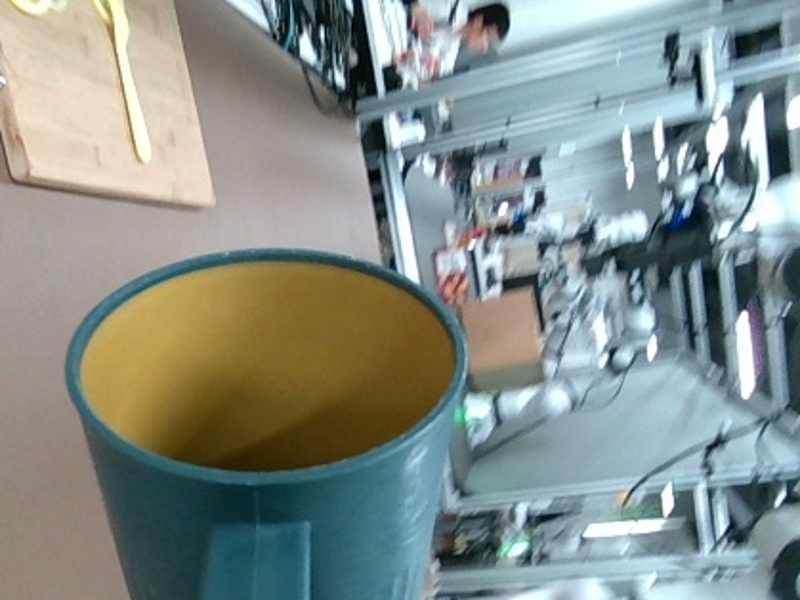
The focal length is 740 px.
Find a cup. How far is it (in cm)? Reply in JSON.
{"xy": [264, 394], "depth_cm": 20.2}
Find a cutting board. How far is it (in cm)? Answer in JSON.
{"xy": [62, 113], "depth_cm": 57.0}
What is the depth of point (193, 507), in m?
0.13
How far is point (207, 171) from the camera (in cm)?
81.5
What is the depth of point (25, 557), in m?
0.48
